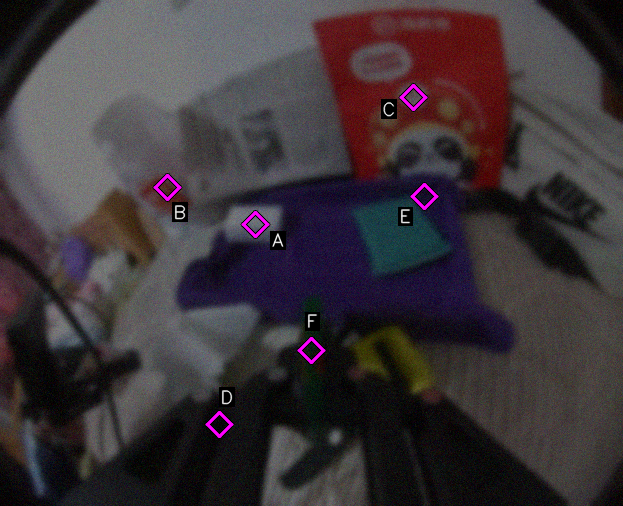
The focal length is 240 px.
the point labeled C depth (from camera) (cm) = 22.5
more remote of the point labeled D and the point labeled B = point labeled B
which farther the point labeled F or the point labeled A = point labeled A
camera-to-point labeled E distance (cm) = 30.4
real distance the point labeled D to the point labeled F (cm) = 4.2
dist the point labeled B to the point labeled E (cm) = 41.5
